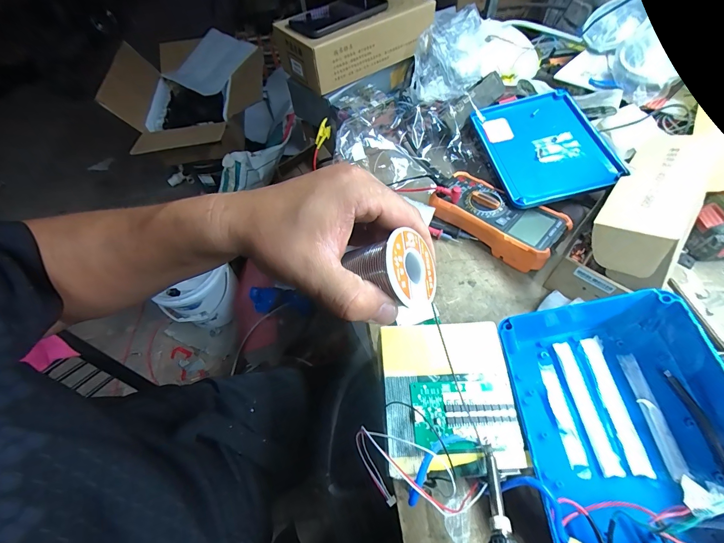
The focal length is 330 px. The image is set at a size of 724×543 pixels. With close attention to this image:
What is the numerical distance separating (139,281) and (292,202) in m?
0.163

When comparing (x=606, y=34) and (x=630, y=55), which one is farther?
(x=606, y=34)

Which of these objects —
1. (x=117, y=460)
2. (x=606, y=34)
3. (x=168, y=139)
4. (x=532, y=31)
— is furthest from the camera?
(x=168, y=139)

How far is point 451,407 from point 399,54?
1.912 ft

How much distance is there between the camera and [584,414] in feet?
1.039

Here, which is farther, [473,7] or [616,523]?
[473,7]

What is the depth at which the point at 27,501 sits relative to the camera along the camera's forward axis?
0.662 ft

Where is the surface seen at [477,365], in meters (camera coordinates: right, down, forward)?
(0.109, 0.089, 0.313)

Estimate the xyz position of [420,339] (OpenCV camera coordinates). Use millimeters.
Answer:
(58, 68, 328)

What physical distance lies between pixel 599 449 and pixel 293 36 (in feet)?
2.196

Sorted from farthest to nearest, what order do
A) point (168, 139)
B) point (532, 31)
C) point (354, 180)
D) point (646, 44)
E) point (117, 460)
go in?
1. point (168, 139)
2. point (532, 31)
3. point (646, 44)
4. point (117, 460)
5. point (354, 180)

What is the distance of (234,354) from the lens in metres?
1.157

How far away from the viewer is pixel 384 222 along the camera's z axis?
22.0 centimetres

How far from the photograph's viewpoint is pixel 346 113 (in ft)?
1.820

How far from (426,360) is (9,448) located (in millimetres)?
300

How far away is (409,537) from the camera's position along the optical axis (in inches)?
11.55

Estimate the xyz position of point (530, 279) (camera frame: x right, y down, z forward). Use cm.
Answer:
(21.9, 1.0, 43.2)

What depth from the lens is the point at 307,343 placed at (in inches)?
45.37

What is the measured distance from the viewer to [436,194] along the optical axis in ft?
1.538

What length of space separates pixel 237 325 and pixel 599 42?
1.228 meters

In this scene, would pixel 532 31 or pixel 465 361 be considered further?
pixel 532 31

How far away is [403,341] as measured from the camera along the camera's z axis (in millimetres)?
328

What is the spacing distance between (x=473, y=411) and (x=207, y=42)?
1.449 m
